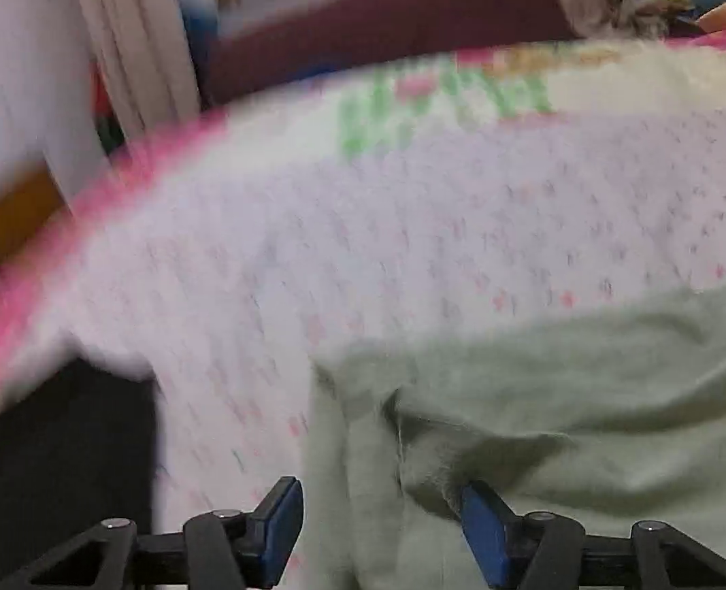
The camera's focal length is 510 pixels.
Which one's further back, the spot at (503, 177) or the spot at (539, 345)? Use a full sentence.
Answer: Of the two, the spot at (503, 177) and the spot at (539, 345), the farther is the spot at (503, 177).
As seen in the photo, which lies farther from the camera: the spot at (610, 354) or the spot at (362, 42)? Use a full sentence.
Answer: Of the two, the spot at (610, 354) and the spot at (362, 42), the farther is the spot at (362, 42).
Work out how far the spot at (17, 353) is from the camera's viewpoint. I need it in millimeters. Use a full sentence.
Answer: The distance between the camera and the spot at (17, 353) comes out to 417 mm.
Tell me the distance from the camera to the spot at (702, 275). I need it in millimeters. Use a full sentence.
Answer: The camera depth at the spot at (702, 275) is 267 mm.
Give me the depth of the spot at (285, 269). I need it in millimeters. Use a full sentence.
Answer: In camera coordinates, the spot at (285, 269) has a depth of 383 mm.
